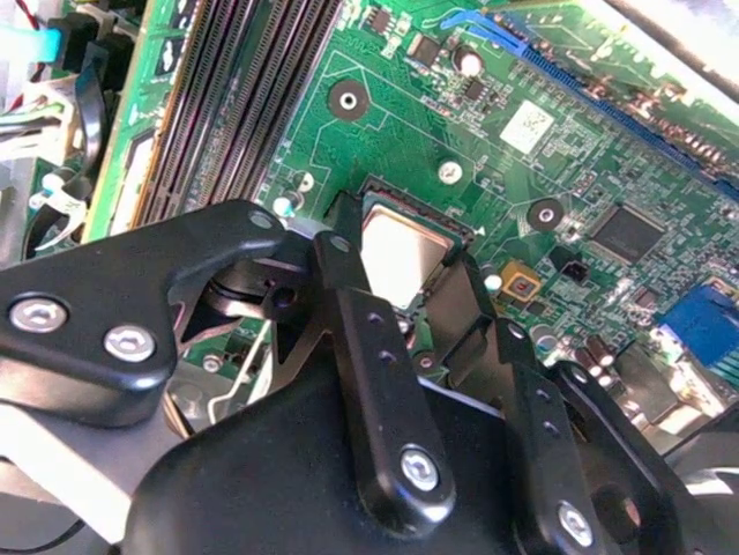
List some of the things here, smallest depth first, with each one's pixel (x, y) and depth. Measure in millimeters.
1. green expansion card: [165, 26], 102 mm
2. white cable connector: [56, 145], 123 mm
3. green expansion card: [587, 228], 159 mm

